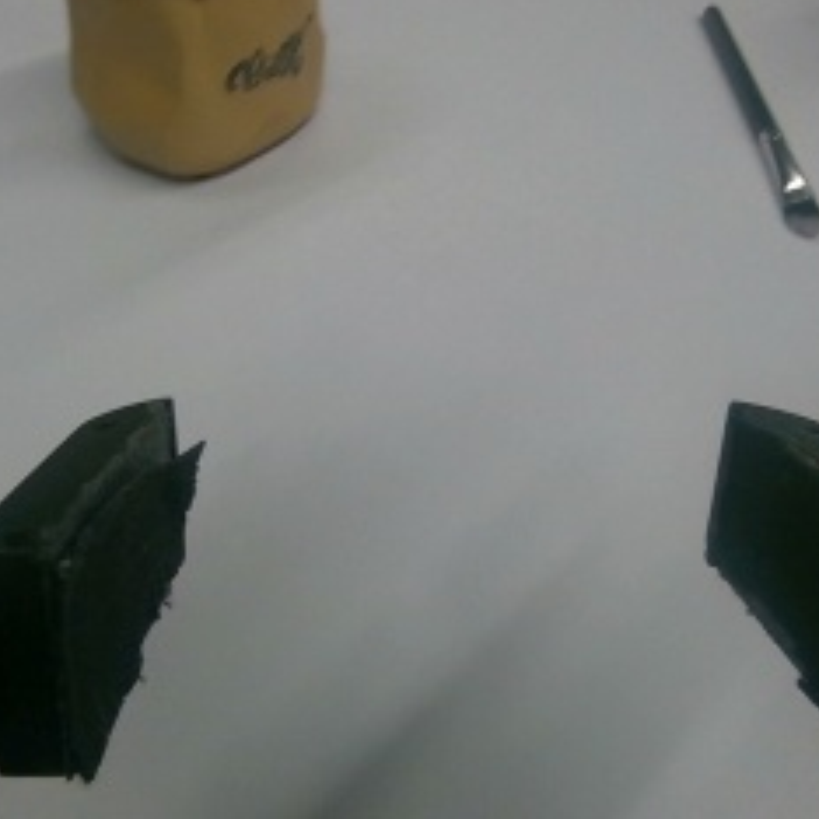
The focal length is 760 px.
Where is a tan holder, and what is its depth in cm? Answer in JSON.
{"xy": [197, 54], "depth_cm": 21.3}
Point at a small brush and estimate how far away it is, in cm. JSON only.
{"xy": [806, 218], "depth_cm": 26.6}
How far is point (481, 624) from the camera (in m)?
0.17
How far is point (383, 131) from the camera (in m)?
0.28
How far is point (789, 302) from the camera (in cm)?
23.9
